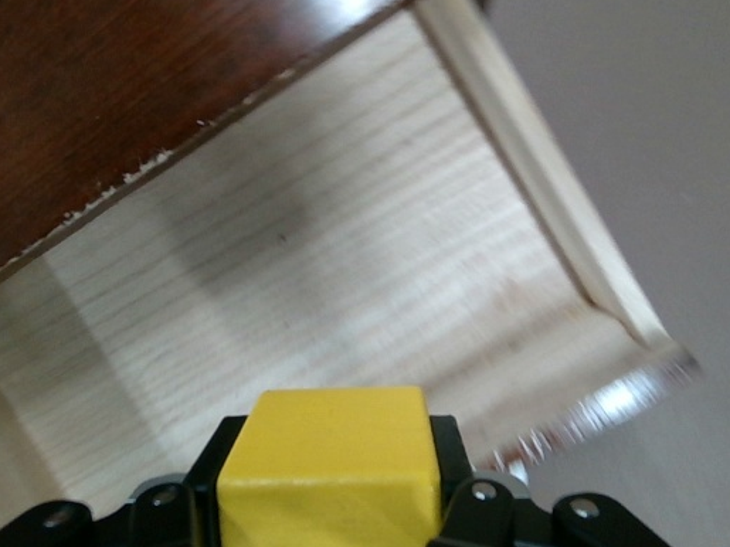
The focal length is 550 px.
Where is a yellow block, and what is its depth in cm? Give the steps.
Location: (329, 486)
Edges: (218, 488), (438, 482)
Apparent size = sqrt((438 - 218)^2 + (488 - 482)^2) = 220 px
True size ≈ 4.9 cm
Depth = focal length * true size / apparent size = 550 * 4.9 / 220 = 12.2 cm
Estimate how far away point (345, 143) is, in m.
0.279
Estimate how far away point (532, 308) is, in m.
0.278
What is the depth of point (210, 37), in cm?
19.0
